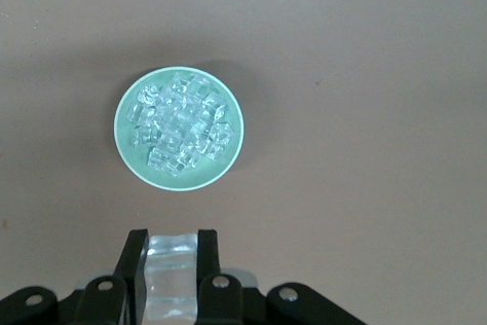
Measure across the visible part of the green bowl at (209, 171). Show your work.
Real size: about 13.5 cm
Edges: (114, 129), (242, 129)
Size in the image = 242 - 114 = 128 px
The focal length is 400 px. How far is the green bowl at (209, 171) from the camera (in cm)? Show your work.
Depth = focal length * real size / size in the image = 400 * 13.5 / 128 = 42.2 cm
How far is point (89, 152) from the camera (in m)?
0.473
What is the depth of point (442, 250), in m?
0.508
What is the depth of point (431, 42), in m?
0.443
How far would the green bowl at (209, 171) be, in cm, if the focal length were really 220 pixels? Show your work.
Depth = focal length * real size / size in the image = 220 * 13.5 / 128 = 23.2 cm
